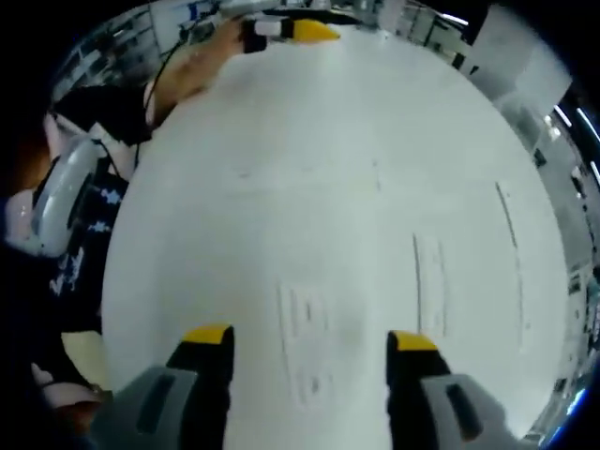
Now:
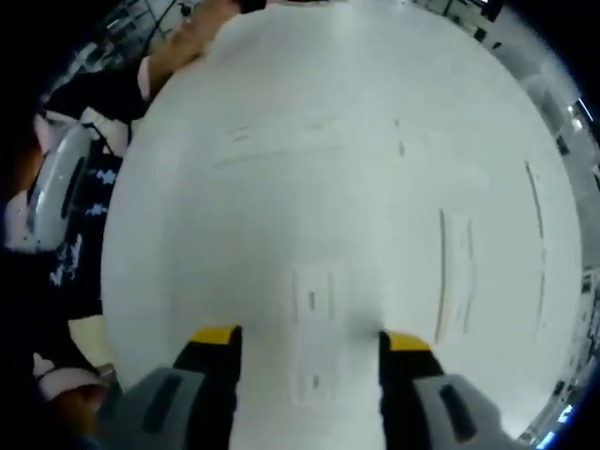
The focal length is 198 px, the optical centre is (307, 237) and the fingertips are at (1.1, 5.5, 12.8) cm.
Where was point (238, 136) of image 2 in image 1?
[238, 173]
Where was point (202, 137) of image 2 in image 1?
[205, 170]
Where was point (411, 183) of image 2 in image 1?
[386, 213]
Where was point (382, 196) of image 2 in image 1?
[362, 224]
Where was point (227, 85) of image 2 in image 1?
[227, 124]
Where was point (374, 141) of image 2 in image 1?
[355, 179]
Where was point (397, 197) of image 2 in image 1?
[375, 225]
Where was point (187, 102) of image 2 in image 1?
[191, 136]
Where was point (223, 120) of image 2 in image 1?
[225, 157]
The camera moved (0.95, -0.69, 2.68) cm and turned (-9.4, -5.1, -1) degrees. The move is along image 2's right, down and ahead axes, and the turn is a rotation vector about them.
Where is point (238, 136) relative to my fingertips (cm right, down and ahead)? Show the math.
Same point in image 1: (238, 173)
Lens distortion: too large to triangulate
Estimated depth ≈ 14.8 cm
Right of the camera ≈ -6.0 cm
Down from the camera ≈ -8.8 cm
Offset = (right, down, depth) - fingertips = (-6.0, -8.8, 14.8) - (1.1, 5.5, 12.8) = (-7.1, -14.3, 2.0) cm
Would closing now pinch that exact spot? no
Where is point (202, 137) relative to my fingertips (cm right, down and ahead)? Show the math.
Same point in image 1: (205, 170)
Lens distortion: too large to triangulate
Estimated depth ≈ 15.1 cm
Right of the camera ≈ -10.0 cm
Down from the camera ≈ -9.5 cm
Offset = (right, down, depth) - fingertips = (-10.0, -9.5, 15.1) - (1.1, 5.5, 12.8) = (-11.1, -15.0, 2.3) cm
Would closing now pinch that exact spot? no
